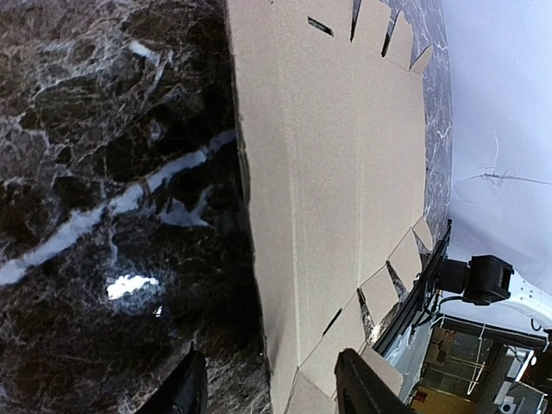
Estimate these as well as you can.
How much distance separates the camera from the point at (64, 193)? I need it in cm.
approx. 6.6 cm

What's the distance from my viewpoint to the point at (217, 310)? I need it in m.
approx. 0.114 m

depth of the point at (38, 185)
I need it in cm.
approx. 6.1 cm

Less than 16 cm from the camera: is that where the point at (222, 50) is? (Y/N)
Y

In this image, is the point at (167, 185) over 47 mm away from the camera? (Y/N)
Y

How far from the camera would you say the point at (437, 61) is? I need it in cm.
approx. 39.8 cm

